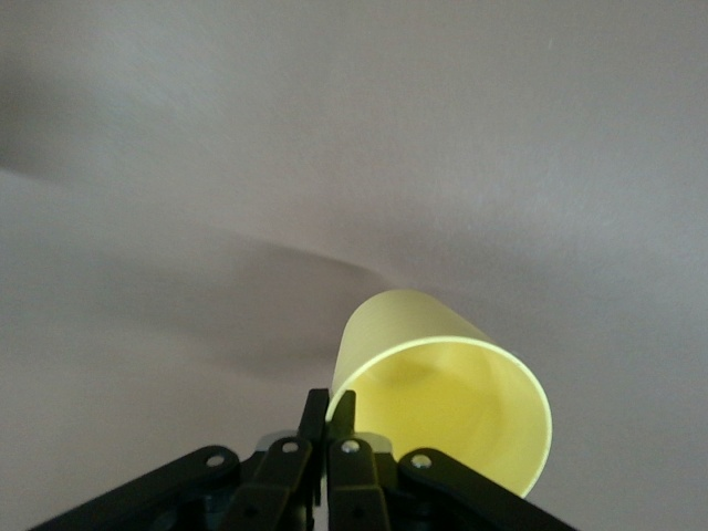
Input: How far is the point at 240,347 from where the picture was taken? No need to be exact. Reply in plain English.
Output: The point at 240,347 lies at roughly 244 mm from the camera.
Input: Find the cup. Give the pixel, then the depth in mm.
Output: 443,399, 210 mm
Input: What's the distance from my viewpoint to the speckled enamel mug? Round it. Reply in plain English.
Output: I don't see a speckled enamel mug.
Input: So how far away from us is the point at 174,251 in this picture? No need to be exact. Reply in plain English.
Output: The estimated depth of the point at 174,251 from the camera is 228 mm.
